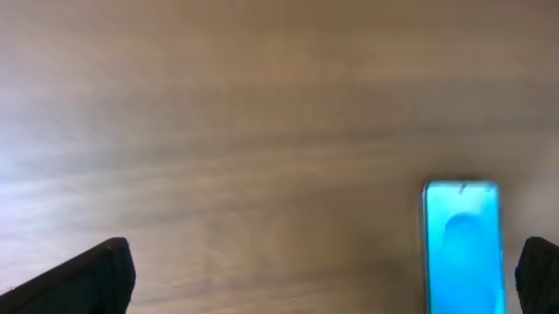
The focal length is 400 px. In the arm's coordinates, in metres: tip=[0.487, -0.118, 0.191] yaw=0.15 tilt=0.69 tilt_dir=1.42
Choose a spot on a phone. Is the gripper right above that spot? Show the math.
Phone: at (462, 209)
Where the gripper would land: (259, 218)
Error right in the picture: about 0.167 m
Error up in the picture: about 0.007 m
Picture right, in the arm's axes = (cos(yaw), sin(yaw)) = (cos(0.15), sin(0.15)) = (0.989, 0.149)
Picture up, in the arm's axes = (-sin(yaw), cos(yaw)) = (-0.149, 0.989)
Move = error right * picture right + error up * picture up = 0.167 * (0.989, 0.149) + 0.007 * (-0.149, 0.989) = (0.164, 0.032) m
Target = tip + move = (0.487, -0.118) + (0.164, 0.032) = (0.651, -0.086) m
Distance to move = sqrt(0.164^2 + 0.032^2) = 0.167 m
Lined up (within 0.02 m)? 0.167 >= 0.02, so no
